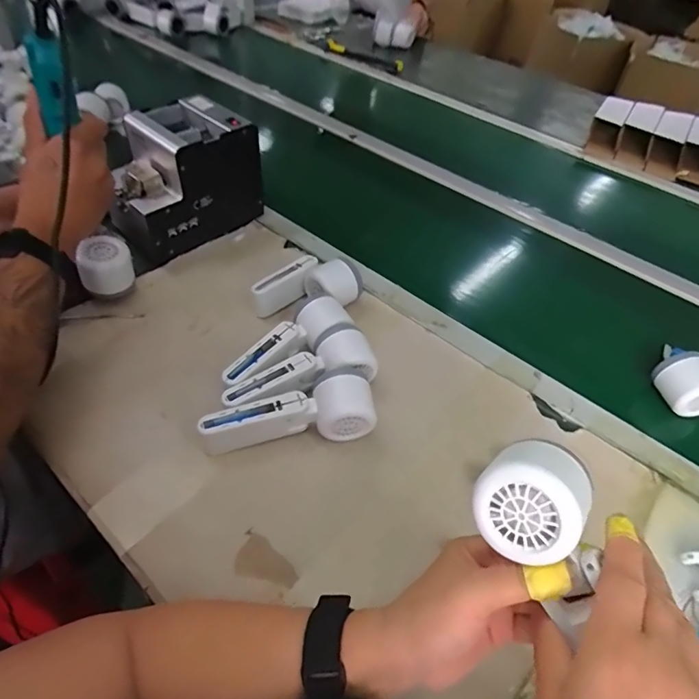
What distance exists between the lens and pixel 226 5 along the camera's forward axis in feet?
3.977

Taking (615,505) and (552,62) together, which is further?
(552,62)

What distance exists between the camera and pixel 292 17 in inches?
51.31

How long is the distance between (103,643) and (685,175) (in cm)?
116.3

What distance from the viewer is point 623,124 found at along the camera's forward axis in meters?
0.983

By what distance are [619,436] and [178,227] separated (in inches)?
22.56

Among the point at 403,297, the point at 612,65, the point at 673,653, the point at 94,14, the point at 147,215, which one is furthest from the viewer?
the point at 612,65

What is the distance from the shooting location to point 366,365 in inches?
19.69

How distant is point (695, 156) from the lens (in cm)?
95.0

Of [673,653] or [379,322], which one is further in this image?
[379,322]

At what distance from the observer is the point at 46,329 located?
41.8 cm

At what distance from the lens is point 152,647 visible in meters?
0.293

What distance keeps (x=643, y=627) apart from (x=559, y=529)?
53 mm

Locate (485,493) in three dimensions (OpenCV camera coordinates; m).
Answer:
(0.077, 0.081, 0.272)

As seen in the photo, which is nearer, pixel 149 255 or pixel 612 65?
pixel 149 255

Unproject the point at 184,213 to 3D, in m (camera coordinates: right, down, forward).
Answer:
(-0.209, -0.172, 0.608)

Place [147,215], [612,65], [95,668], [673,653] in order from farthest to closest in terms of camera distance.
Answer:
[612,65] > [147,215] > [95,668] > [673,653]

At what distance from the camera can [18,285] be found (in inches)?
16.34

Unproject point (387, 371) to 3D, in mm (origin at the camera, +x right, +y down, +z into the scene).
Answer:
(44, 25, 552)

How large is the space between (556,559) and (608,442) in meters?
0.306

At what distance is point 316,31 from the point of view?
1288mm

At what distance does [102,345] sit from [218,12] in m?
1.090

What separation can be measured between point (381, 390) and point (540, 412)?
175 mm
